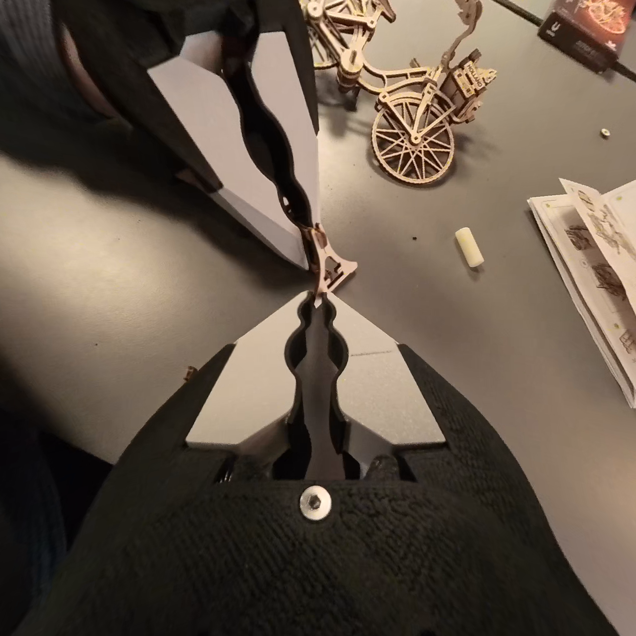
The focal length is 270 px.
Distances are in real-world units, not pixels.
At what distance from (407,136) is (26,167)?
243 mm

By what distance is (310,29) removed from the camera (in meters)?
0.19

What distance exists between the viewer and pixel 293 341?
0.10 meters

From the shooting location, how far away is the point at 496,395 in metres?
0.16

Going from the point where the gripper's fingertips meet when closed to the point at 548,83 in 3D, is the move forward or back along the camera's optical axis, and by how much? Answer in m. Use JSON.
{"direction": "forward", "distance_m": 0.135}

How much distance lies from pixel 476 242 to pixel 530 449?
0.455 ft

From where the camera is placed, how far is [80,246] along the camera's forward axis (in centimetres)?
14.3

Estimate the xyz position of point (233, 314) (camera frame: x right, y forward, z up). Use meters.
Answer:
(-0.047, 0.147, 0.002)

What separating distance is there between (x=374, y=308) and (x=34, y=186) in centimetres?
20.4

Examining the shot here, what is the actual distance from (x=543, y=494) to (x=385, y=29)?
40.2cm

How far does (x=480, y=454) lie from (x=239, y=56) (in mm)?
175

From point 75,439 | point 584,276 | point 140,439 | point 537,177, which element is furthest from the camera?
point 537,177

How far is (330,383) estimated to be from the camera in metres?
0.14

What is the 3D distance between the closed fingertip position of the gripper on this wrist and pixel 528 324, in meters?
0.15

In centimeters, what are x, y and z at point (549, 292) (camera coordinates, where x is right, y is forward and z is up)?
(16.9, 19.5, 1.9)

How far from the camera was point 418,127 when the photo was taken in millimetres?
218

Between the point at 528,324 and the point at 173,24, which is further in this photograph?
the point at 528,324

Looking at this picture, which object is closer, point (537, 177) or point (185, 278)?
point (185, 278)

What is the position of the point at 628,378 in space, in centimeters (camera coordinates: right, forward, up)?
(21.0, 18.0, -4.1)

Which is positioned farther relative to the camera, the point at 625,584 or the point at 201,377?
the point at 625,584

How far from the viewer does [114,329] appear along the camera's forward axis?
0.437ft

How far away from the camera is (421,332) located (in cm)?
16.5

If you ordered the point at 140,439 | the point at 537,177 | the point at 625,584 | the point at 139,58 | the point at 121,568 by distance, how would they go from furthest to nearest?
the point at 537,177 > the point at 625,584 > the point at 139,58 > the point at 140,439 > the point at 121,568

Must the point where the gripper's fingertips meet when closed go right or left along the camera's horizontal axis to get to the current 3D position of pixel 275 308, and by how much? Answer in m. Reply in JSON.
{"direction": "left", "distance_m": 0.024}

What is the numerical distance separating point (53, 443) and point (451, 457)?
0.16m

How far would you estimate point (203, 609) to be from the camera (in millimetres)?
39

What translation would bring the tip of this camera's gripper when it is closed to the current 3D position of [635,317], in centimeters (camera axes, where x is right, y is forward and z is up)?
(22.6, 3.7, -1.3)
